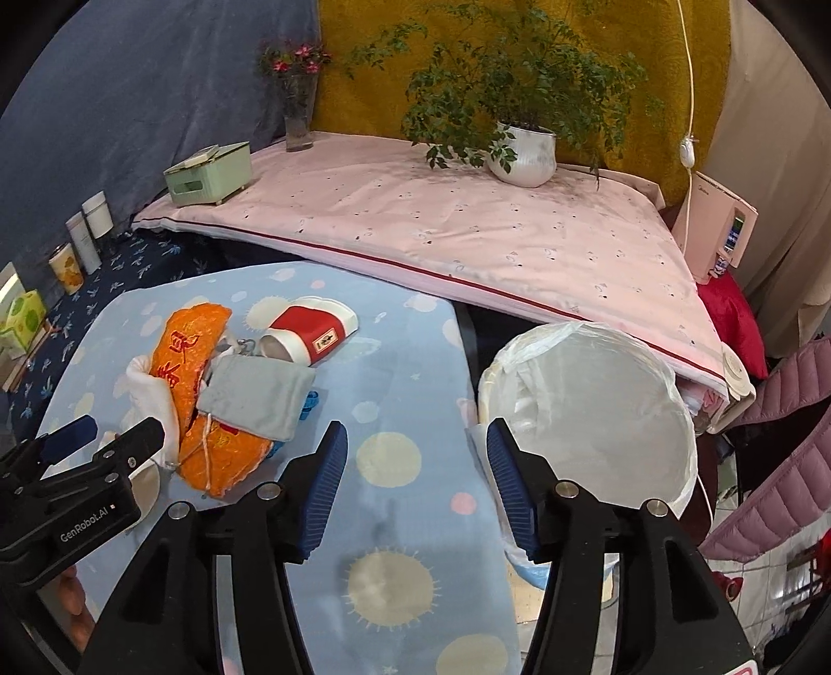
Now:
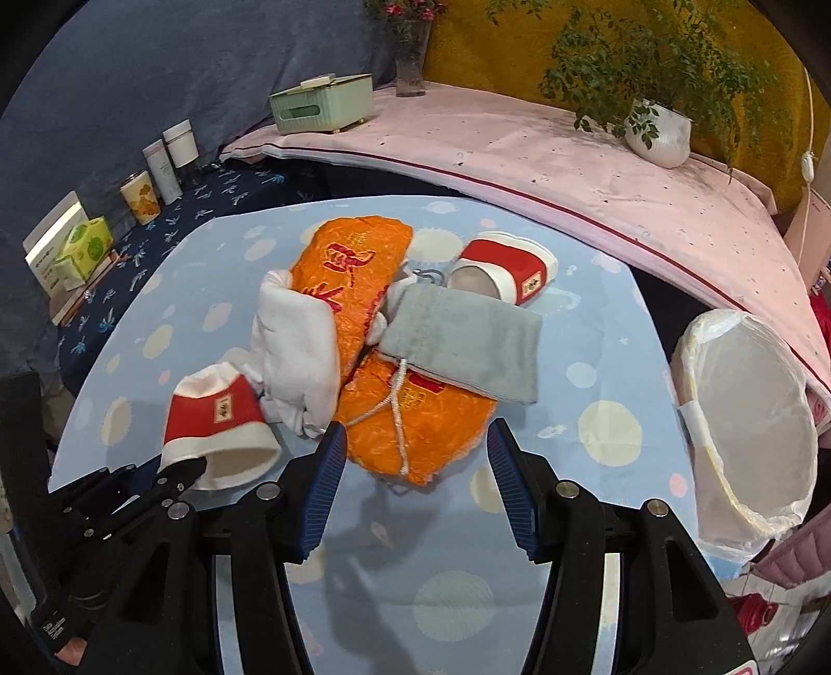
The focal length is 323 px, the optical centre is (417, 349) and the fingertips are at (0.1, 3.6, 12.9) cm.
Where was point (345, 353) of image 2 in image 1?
[183, 411]
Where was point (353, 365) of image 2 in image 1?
[190, 418]
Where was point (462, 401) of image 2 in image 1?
[249, 440]
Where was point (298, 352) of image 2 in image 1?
[151, 414]
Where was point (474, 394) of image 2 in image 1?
[254, 435]
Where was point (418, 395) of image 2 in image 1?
[226, 437]
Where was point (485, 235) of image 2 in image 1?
[299, 301]
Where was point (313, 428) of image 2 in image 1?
[168, 463]
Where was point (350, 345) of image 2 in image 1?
[186, 405]
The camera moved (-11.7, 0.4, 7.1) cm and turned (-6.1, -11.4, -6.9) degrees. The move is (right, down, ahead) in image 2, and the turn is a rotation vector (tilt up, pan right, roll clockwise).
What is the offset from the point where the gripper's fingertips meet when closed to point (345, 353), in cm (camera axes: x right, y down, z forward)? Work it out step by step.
Match in image 1: (183, 411)
Lens distortion: too large to triangulate
Depth by eye ≈ 19.5 cm
Right of the camera ≈ -4.5 cm
Down from the camera ≈ 0.3 cm
Offset = (right, down, depth) - fingertips = (-4.5, 0.3, 19.5) - (0.1, 3.6, 12.9) = (-4.6, -3.3, 6.6) cm
Between the fingers? no
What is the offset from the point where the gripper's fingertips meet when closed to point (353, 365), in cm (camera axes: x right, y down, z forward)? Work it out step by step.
Match in image 1: (190, 418)
Lens distortion: too large to triangulate
Depth by eye ≈ 20.2 cm
Right of the camera = (x - centre x) · depth / focal length = (353 - 417) · 20.2 / 323 = -4.0 cm
Down from the camera = (y - centre y) · depth / focal length = (365 - 349) · 20.2 / 323 = 1.0 cm
Offset = (right, down, depth) - fingertips = (-4.0, 1.0, 20.2) - (0.1, 3.6, 12.9) = (-4.1, -2.6, 7.3) cm
Between the fingers? no
